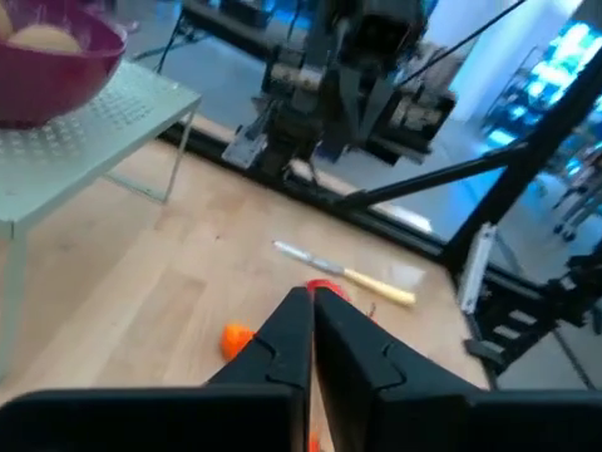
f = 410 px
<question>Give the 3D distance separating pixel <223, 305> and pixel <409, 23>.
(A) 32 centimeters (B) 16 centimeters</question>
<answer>A</answer>
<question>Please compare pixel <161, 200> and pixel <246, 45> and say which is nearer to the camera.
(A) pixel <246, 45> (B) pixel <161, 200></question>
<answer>B</answer>
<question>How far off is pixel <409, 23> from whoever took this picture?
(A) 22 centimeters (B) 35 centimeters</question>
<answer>B</answer>
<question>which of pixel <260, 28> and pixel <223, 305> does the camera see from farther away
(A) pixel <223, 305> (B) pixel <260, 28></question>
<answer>B</answer>
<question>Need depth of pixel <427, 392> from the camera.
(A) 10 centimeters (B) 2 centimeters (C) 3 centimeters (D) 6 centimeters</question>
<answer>D</answer>
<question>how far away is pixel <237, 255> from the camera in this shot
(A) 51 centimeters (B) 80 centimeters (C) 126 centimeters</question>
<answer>A</answer>
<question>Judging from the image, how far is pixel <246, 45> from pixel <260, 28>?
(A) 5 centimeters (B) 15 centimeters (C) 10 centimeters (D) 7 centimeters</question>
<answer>C</answer>
